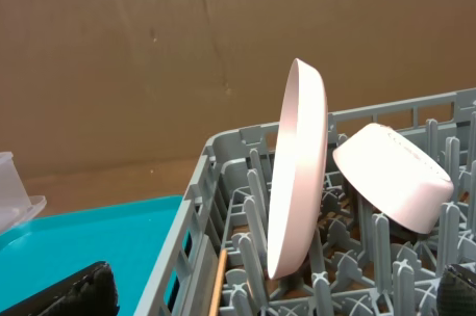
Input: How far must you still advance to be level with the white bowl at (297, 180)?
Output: Still 10.9 cm.
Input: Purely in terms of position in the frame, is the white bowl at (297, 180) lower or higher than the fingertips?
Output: The white bowl at (297, 180) is higher in the frame.
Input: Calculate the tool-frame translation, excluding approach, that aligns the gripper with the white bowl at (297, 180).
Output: You'd move 1.3 cm right and 2.7 cm down.
